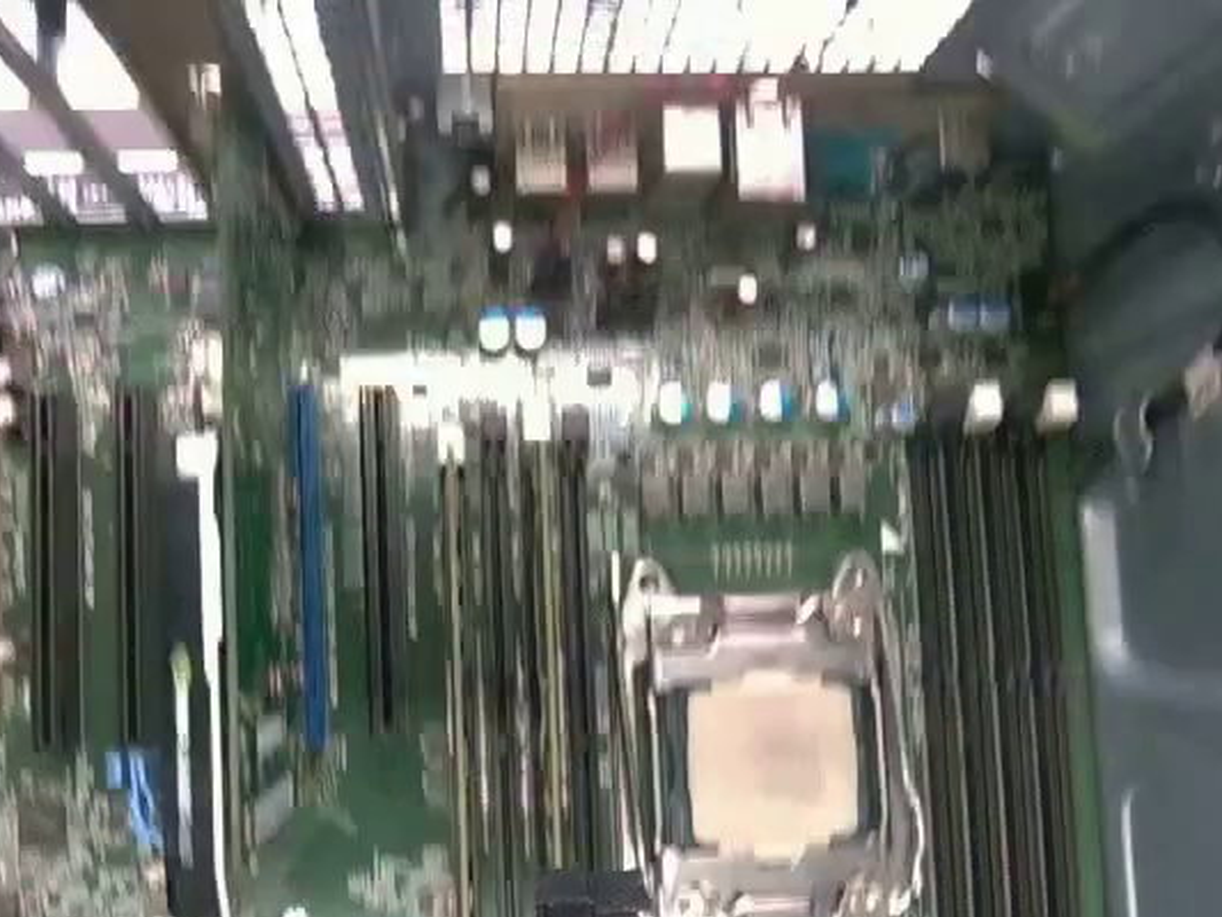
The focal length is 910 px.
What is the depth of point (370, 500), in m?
0.231
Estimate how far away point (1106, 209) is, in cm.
22.4
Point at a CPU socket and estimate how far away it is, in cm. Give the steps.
Pixel: (771, 803)
Endpoints: (617, 762), (908, 752)
Apparent size = √((908 − 617)² + (762 − 752)²) = 291 px
True size ≈ 7.5 cm
Distance = focal length × true size / apparent size = 910 × 7.5 / 291 = 23.5 cm
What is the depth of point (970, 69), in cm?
21.0
